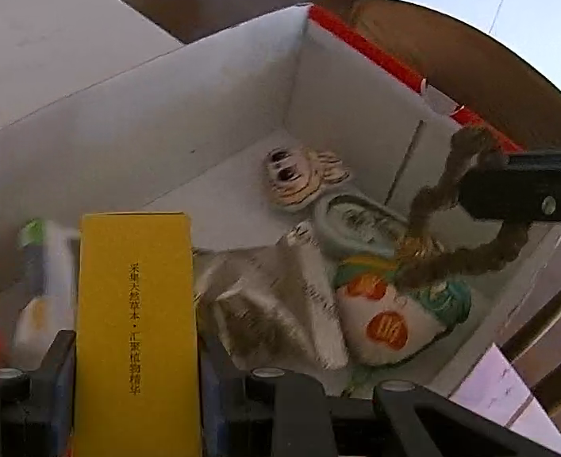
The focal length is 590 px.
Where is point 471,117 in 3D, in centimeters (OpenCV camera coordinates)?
(11.3, -6.2, 32.9)

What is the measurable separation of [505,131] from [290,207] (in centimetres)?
27.6

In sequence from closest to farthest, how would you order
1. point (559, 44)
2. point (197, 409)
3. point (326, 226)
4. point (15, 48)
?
point (197, 409) → point (326, 226) → point (15, 48) → point (559, 44)

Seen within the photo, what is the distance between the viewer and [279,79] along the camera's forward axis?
0.39m

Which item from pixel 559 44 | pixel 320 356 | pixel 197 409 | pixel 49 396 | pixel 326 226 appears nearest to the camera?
pixel 49 396

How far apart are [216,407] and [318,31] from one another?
308 millimetres

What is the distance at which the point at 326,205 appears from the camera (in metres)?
0.38

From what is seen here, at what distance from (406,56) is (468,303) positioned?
1.067ft

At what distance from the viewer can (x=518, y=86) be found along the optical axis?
0.53 meters

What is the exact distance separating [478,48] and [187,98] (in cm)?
34.5

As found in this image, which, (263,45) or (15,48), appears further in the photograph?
(15,48)

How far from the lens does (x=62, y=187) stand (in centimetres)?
29.3

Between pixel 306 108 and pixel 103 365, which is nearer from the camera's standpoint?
pixel 103 365

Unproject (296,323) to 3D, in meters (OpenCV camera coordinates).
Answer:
(0.009, 0.047, 0.293)

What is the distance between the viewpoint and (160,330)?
0.443 ft

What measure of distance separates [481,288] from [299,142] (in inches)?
6.48

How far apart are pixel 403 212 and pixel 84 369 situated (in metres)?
0.30

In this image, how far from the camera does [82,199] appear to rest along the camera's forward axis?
31.1cm

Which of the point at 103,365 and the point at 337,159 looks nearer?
the point at 103,365

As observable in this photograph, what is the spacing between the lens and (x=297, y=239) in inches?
13.20

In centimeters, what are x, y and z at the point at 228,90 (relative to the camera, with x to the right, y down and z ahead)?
(-3.0, -8.4, 35.5)

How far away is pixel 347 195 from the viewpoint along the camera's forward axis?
0.39 meters

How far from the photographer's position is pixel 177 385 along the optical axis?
12.8 cm
